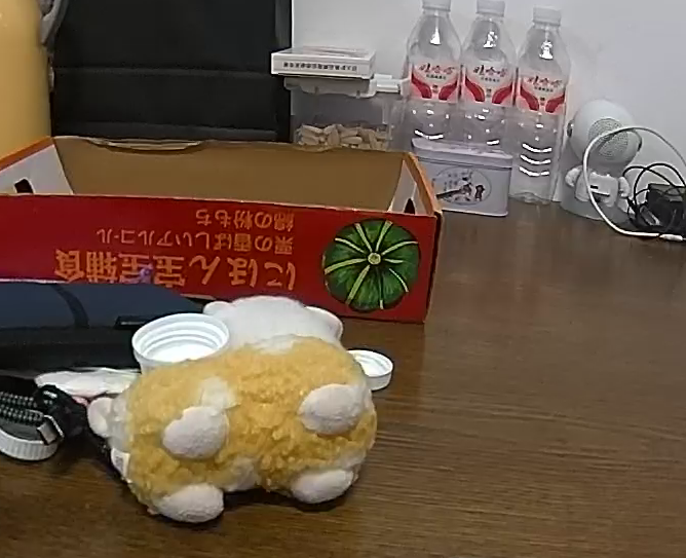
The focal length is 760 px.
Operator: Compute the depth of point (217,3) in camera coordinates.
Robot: approx. 29.9 inches
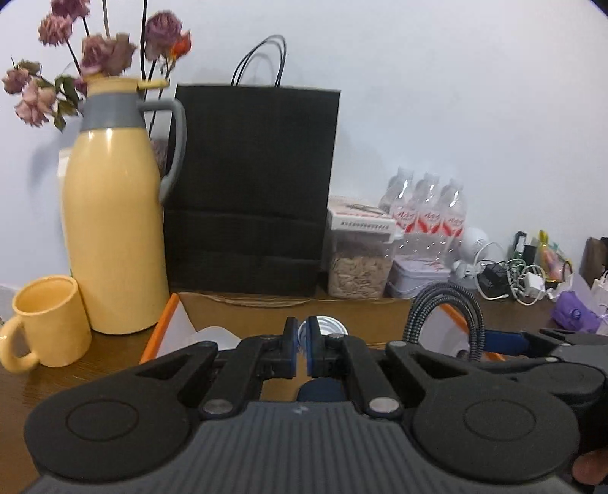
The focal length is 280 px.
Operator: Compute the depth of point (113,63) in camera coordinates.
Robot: approx. 9.5 inches
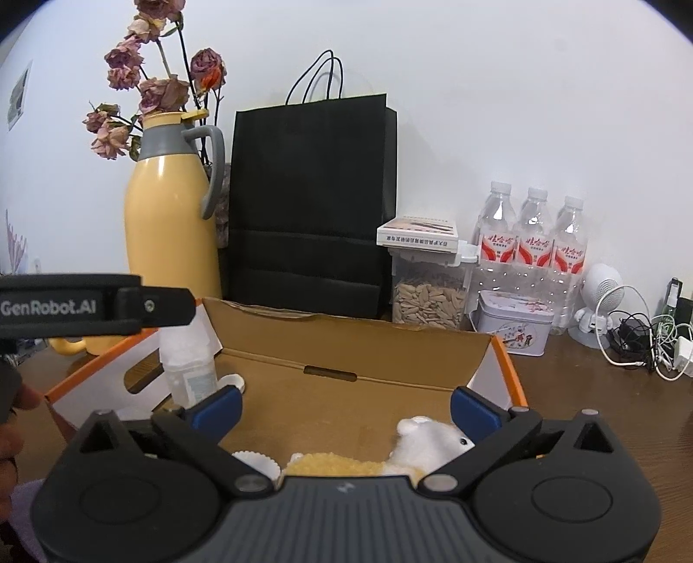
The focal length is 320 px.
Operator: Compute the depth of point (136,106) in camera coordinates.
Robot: approx. 22.4 inches
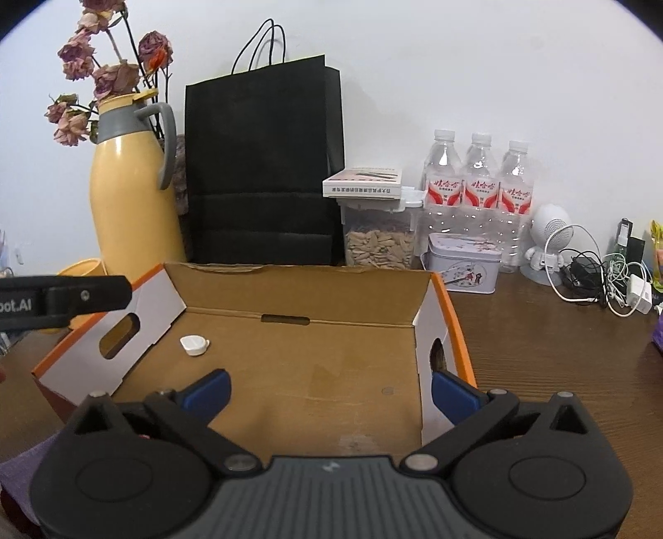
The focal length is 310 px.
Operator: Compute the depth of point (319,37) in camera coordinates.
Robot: approx. 15.3 inches
